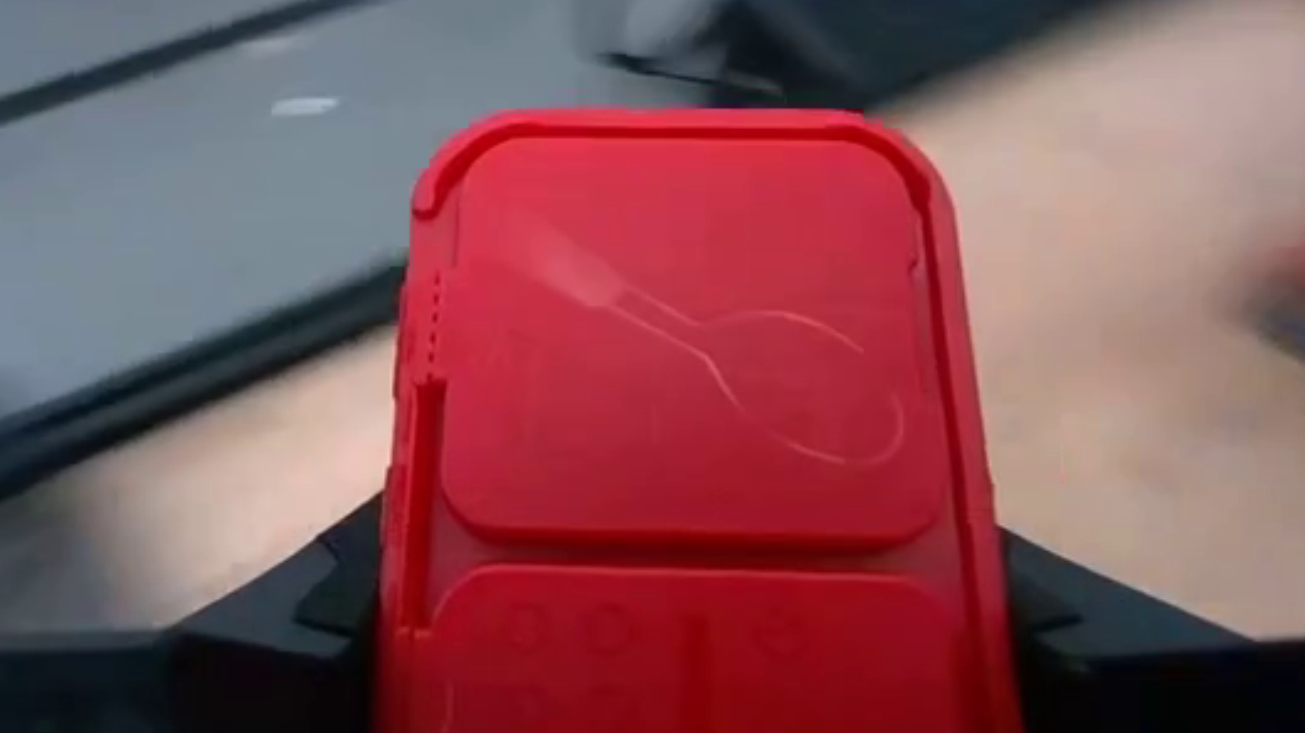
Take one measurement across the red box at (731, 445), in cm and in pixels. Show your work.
Actual span ≈ 5.1 cm
Edge pixels: (393, 445), (983, 445)
Span in pixels = 983 − 393 = 590 px
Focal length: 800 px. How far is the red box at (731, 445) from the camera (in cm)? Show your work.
Depth = focal length × actual span / span in pixels = 800 × 5.1 / 590 = 6.9 cm
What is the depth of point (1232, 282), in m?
0.367
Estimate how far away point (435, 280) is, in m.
0.073
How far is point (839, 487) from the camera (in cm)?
6.5
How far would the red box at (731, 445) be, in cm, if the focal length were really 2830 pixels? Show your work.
Depth = focal length × actual span / span in pixels = 2830 × 5.1 / 590 = 24.5 cm
